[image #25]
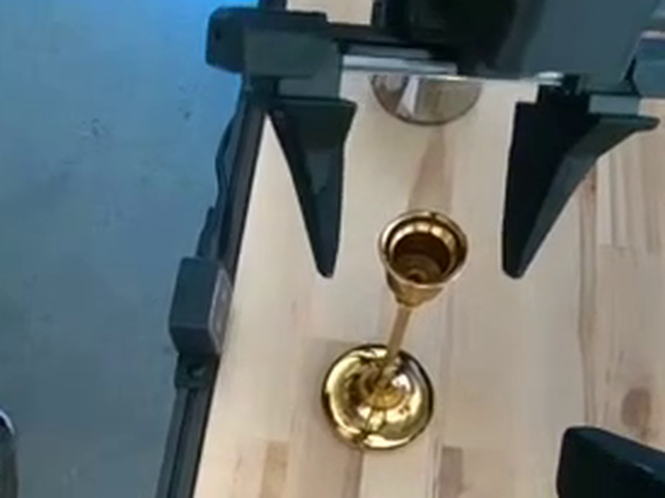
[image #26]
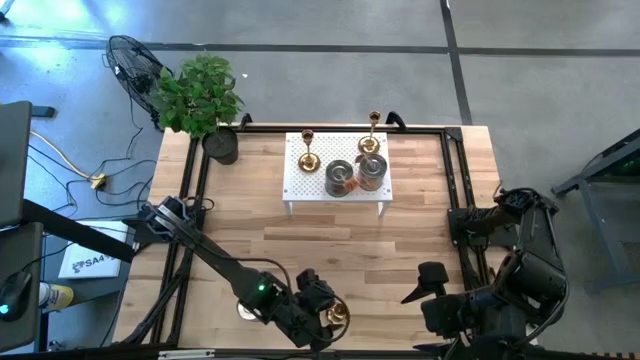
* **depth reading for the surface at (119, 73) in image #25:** 65.9 inches
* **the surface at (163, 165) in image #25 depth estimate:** 61.7 inches
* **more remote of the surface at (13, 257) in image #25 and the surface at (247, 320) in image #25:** the surface at (13, 257) in image #25
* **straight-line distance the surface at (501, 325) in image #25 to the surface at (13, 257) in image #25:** 47.2 inches
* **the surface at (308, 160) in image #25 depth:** 11.7 inches
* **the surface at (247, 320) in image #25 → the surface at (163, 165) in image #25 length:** 44.4 inches
